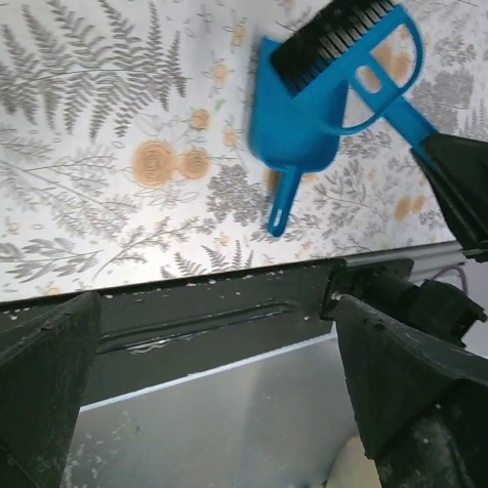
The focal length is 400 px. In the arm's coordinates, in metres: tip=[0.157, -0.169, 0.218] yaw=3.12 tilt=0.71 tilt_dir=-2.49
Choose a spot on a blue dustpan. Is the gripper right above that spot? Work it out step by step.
Blue dustpan: pixel (288, 138)
Where the gripper would land: (65, 175)
Offset right in the picture ≈ 0.223 m
Offset up in the picture ≈ 0.010 m
Picture right, in the arm's axes = (cos(yaw), sin(yaw)) = (cos(3.12), sin(3.12)) = (-1.000, 0.022)
Picture up, in the arm's axes = (-sin(yaw), cos(yaw)) = (-0.022, -1.000)
Move = offset right · picture right + offset up · picture up = 0.223 · (-1.000, 0.022) + 0.010 · (-0.022, -1.000) = (-0.223, -0.005) m
New position = tip + move = (0.157, -0.169) + (-0.223, -0.005) = (-0.066, -0.174) m
Length of the move = √((-0.223)² + (-0.005)²) = 0.223 m
Lined up (within 0.02 m)? 0.223 ≥ 0.02, so no
